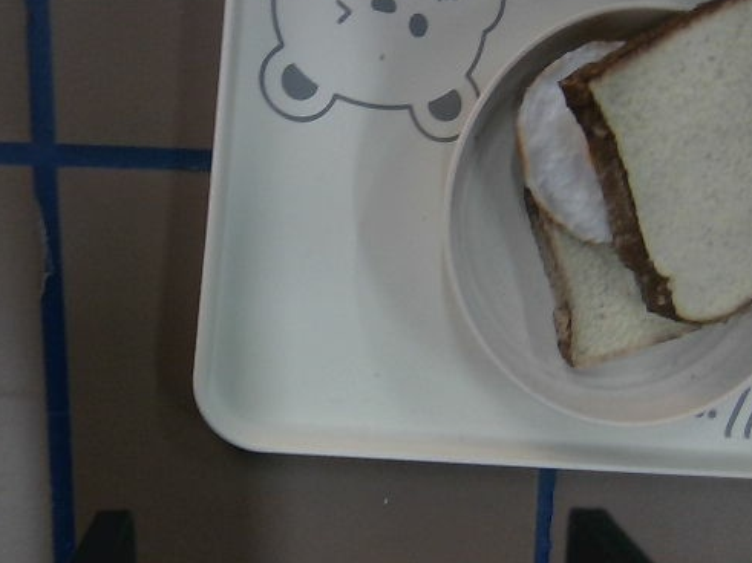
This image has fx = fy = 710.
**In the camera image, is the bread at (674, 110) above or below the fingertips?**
above

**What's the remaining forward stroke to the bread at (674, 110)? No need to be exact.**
about 14 centimeters

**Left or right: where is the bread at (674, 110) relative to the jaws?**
right

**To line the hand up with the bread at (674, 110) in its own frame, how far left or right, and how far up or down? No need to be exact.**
14 centimeters to the right, then 11 centimeters up

